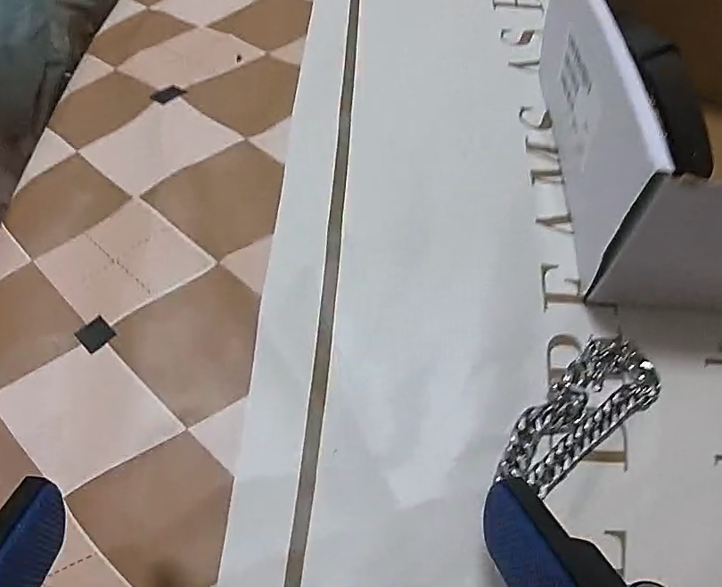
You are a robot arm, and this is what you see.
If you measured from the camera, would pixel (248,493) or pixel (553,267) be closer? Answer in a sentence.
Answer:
The closer one is pixel (248,493).
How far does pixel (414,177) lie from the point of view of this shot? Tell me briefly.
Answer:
Looks like 20.6 cm.
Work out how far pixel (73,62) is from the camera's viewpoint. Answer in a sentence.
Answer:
The depth is 34.5 cm.
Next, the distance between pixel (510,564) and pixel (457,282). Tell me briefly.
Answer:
Roughly 10.1 cm in a straight line.
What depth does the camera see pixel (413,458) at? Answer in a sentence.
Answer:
Pixel (413,458) sits about 15.8 cm away.
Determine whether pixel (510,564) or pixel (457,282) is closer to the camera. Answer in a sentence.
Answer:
It's pixel (510,564).
